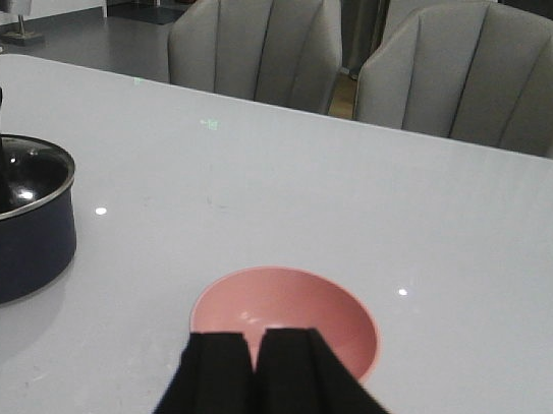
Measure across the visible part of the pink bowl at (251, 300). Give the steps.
Actual size ≈ 13.2 cm
Edges: (194, 305), (377, 331)
Apparent size = √((377 − 194)² + (331 − 305)²) = 185 px
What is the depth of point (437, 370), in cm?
40.4
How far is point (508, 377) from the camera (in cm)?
40.4
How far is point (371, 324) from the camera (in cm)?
36.2
